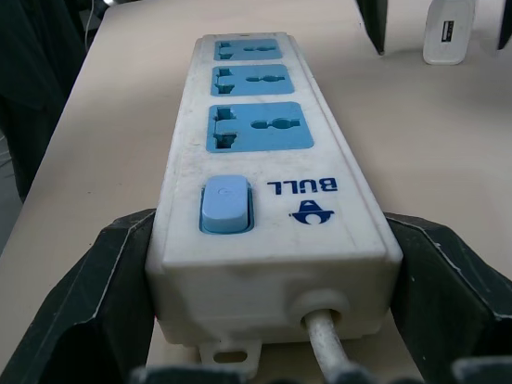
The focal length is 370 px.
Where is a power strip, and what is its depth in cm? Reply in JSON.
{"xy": [265, 197], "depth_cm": 8.7}
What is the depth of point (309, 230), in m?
0.078
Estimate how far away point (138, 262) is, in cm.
7.5
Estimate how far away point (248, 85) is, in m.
0.142
